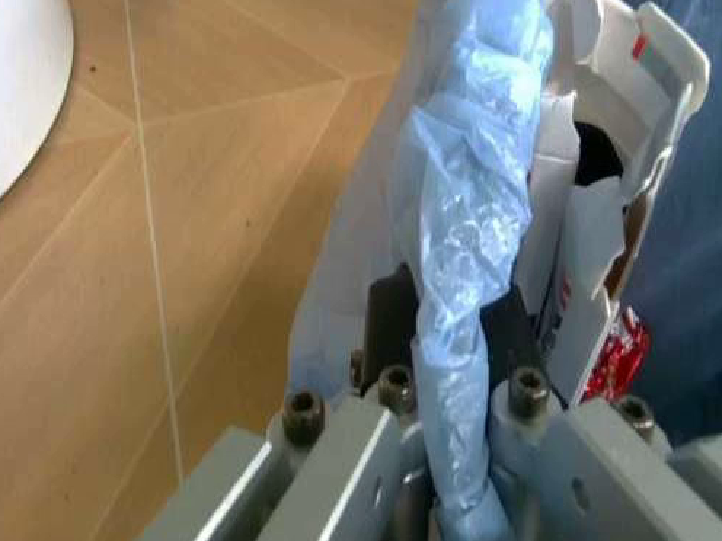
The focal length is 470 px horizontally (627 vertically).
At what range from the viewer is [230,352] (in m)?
0.386

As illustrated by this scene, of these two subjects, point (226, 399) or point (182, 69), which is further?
point (182, 69)

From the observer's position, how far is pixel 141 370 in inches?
14.78

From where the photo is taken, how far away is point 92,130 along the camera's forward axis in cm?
44.3

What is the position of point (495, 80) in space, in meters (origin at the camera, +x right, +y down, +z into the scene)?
(0.029, -0.030, 0.097)

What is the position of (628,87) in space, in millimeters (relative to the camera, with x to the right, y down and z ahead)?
(79, -40, 132)

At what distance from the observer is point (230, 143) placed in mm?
452

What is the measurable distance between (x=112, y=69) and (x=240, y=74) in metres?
0.119

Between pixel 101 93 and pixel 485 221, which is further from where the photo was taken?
pixel 101 93

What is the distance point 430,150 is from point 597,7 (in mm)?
78

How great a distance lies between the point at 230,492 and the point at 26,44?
0.426 metres

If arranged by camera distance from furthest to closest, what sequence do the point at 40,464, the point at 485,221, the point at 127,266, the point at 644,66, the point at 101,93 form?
the point at 101,93 > the point at 127,266 > the point at 40,464 > the point at 644,66 > the point at 485,221

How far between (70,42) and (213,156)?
16.0 cm

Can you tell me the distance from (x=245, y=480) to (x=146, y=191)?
1.294 ft

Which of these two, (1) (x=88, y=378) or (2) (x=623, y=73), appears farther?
(1) (x=88, y=378)

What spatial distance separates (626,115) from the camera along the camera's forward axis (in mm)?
134

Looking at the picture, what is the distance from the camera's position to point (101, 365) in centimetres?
37.4

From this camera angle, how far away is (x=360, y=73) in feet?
1.623

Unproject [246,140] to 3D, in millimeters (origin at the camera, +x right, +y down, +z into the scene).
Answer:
(-107, -92, 454)

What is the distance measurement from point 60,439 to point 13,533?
0.049 metres

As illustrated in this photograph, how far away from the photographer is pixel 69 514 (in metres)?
0.339

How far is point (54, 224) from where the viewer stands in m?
0.410

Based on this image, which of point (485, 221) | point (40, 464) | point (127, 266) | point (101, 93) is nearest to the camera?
point (485, 221)
